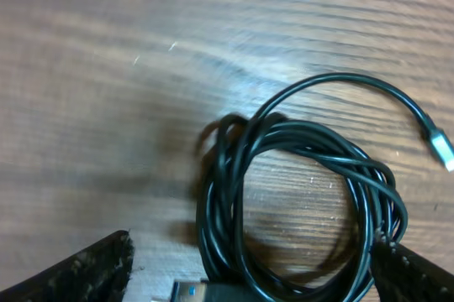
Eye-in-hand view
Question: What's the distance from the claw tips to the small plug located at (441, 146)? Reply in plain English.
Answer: The gap from the gripper tips to the small plug located at (441, 146) is around 14.5 centimetres.

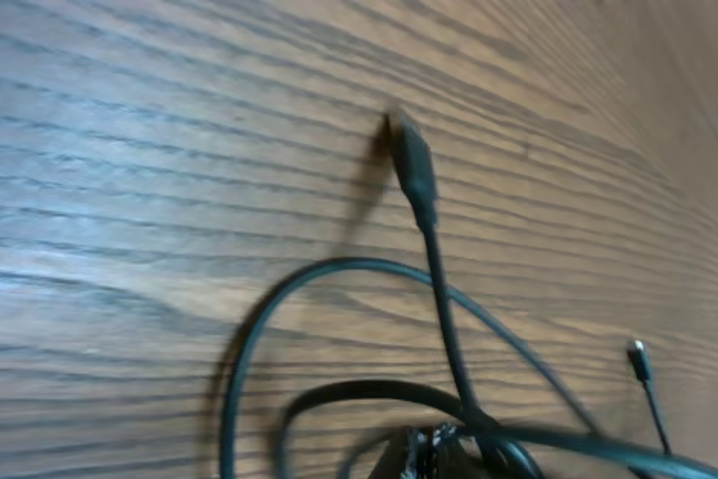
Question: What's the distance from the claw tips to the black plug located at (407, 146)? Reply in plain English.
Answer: The gap from the gripper tips to the black plug located at (407, 146) is around 10.7 centimetres.

